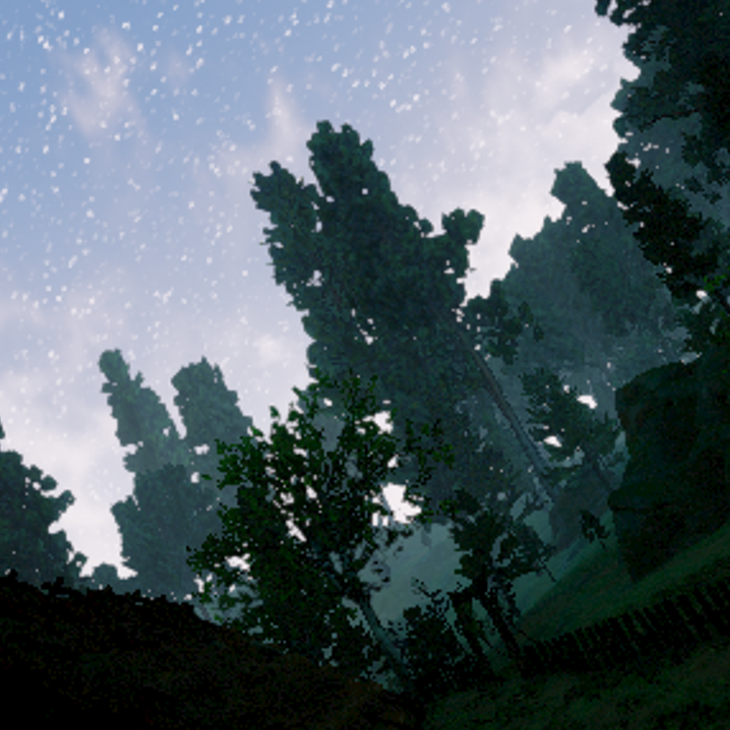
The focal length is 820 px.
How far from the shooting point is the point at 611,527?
79.7 meters

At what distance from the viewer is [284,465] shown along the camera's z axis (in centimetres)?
3935

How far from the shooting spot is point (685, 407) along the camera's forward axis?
61563 mm

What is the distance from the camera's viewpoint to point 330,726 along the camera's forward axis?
34.0 feet

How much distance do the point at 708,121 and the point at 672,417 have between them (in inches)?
1238

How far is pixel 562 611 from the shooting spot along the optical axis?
190ft

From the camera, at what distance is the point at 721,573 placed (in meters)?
31.0

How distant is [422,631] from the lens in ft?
198

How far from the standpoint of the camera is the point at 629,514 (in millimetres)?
50869

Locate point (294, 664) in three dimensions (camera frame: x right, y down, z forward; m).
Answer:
(-1.54, 6.56, 16.89)

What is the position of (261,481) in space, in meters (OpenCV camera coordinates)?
(-5.31, 6.06, 40.18)

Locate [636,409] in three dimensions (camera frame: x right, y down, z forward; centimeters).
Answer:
(2040, 415, 6690)

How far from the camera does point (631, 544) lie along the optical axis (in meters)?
50.0
